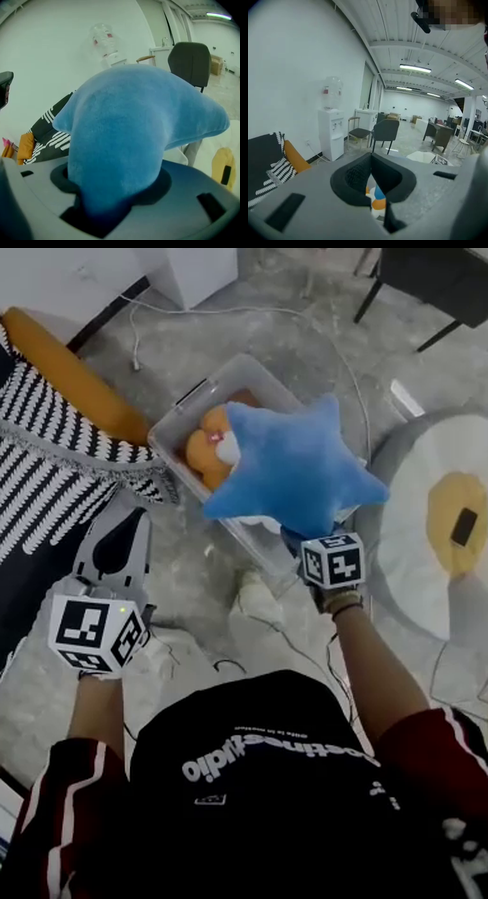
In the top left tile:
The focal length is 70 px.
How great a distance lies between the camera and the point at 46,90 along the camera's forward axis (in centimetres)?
66.3

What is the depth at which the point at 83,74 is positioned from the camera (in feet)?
2.781

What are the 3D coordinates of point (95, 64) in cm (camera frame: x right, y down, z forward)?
(-33.5, -82.5, 85.3)

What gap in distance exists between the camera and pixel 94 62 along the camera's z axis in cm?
82.4

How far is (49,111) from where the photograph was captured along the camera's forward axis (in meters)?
0.787

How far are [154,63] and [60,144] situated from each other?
174.6 cm

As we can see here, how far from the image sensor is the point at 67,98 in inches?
33.77

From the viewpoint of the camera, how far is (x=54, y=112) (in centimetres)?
81.9

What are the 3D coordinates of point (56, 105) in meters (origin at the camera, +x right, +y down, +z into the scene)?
(-0.964, -0.230, 0.816)

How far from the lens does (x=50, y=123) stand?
0.828 metres

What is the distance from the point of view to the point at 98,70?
3.000 feet

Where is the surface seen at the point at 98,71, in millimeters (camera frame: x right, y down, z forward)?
(-309, -744, 930)

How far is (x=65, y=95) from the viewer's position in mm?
863

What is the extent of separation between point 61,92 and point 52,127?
596mm

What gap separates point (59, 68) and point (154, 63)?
4.787ft
